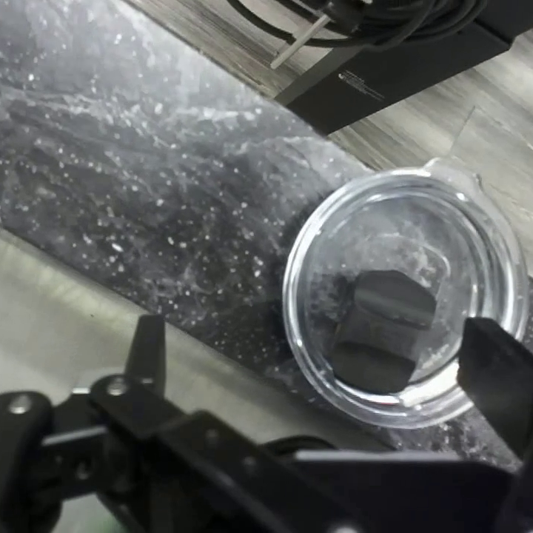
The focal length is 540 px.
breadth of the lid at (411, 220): 86 mm.
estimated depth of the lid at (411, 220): 197 mm.
